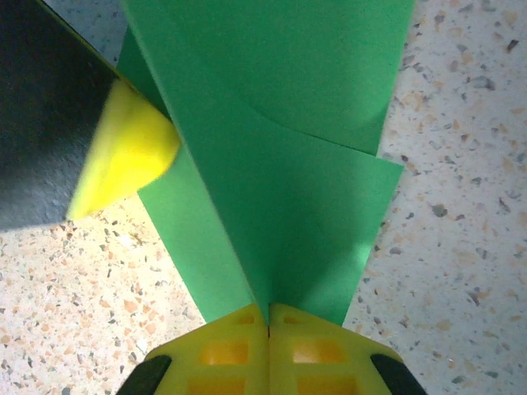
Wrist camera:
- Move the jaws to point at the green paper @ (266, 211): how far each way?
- Go 0.1 cm to the left and 2.7 cm up.
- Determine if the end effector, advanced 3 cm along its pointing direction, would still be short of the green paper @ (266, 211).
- Nope
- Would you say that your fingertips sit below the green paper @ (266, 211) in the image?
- Yep.
